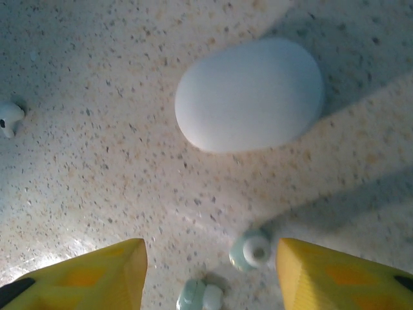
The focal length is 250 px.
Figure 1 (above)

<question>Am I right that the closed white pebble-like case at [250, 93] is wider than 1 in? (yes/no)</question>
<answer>yes</answer>
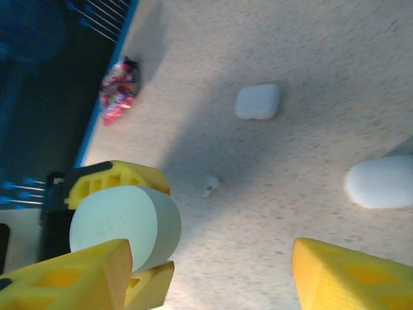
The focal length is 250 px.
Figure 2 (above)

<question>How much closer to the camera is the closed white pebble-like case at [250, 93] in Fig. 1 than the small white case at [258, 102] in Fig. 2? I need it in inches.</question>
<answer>8.6 in</answer>
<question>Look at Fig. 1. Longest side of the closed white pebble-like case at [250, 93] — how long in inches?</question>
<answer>about 2.3 in</answer>
